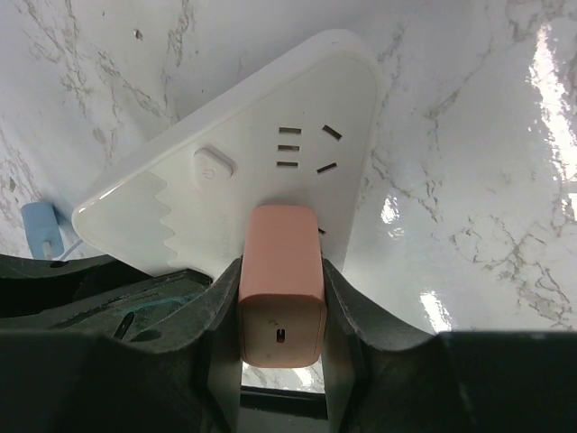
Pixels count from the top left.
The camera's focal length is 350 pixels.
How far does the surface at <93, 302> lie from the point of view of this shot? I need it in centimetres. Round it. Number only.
15
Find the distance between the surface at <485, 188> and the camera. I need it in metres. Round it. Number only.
0.16
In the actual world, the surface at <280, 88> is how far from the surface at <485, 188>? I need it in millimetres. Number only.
110
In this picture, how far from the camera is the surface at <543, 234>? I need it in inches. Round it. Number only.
6
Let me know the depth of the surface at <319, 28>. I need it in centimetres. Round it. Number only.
16
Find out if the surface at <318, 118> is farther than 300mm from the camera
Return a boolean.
false
